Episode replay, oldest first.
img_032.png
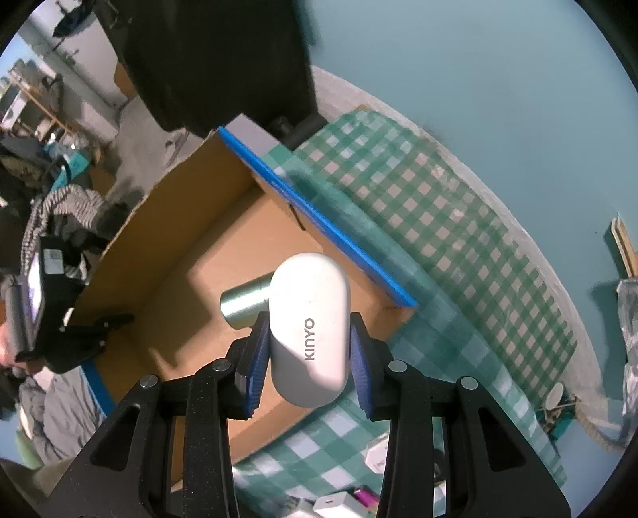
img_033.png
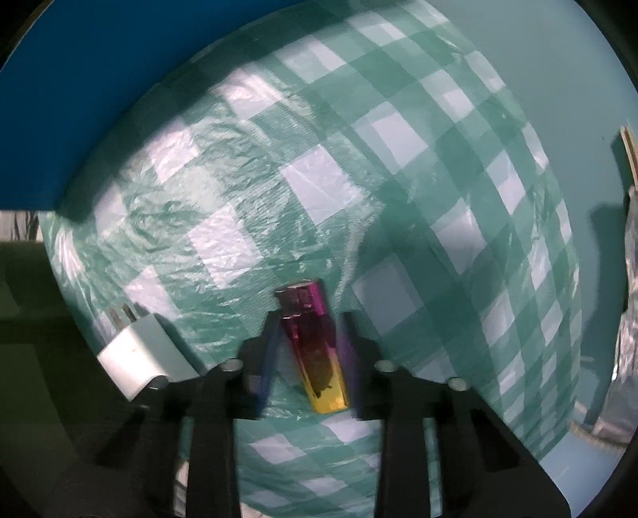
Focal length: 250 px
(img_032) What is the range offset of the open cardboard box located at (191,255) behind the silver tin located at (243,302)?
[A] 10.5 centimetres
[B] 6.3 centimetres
[B]
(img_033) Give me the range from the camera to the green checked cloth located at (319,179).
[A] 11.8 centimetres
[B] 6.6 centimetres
[A]
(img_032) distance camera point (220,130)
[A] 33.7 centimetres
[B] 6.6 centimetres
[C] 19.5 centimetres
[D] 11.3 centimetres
[C]
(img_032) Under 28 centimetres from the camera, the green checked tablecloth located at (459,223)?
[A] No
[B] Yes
[A]
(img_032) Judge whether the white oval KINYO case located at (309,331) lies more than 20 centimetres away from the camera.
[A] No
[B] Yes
[A]
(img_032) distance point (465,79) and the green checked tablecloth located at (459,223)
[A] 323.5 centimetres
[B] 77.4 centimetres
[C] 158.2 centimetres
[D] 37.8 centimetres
[D]
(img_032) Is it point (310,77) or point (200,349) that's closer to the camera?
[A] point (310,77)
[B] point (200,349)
[B]
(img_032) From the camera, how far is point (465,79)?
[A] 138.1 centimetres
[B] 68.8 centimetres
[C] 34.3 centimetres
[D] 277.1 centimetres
[C]
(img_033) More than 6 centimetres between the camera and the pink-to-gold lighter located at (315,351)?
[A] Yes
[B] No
[A]
